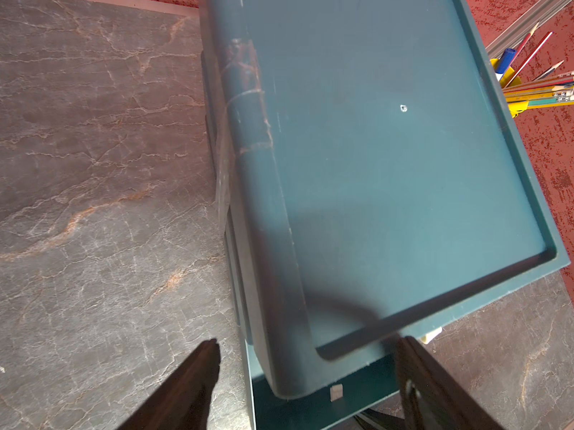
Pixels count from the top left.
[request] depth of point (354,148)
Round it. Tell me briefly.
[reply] Somewhere near 4 inches.
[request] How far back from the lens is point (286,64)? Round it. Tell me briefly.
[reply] Roughly 4 inches.
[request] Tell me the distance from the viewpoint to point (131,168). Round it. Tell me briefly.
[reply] The camera is 12 inches from point (131,168).
